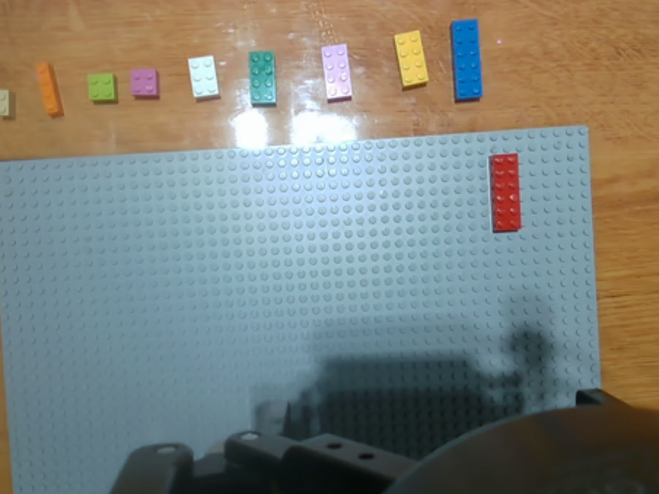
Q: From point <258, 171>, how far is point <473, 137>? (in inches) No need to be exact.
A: 5
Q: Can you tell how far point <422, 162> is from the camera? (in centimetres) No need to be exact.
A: 42
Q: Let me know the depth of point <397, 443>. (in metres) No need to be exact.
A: 0.43
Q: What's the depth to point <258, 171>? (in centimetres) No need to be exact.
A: 42
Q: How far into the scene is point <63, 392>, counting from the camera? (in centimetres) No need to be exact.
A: 42
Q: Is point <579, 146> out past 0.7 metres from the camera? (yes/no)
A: no
